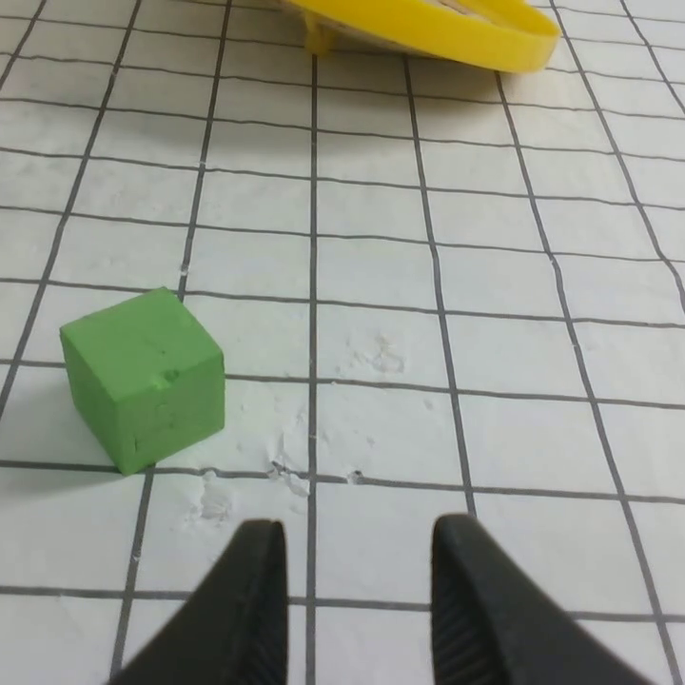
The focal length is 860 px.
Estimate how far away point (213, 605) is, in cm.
9.1
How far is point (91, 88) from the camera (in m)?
0.404
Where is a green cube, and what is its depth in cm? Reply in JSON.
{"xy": [141, 353], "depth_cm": 23.8}
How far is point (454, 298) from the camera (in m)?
0.324
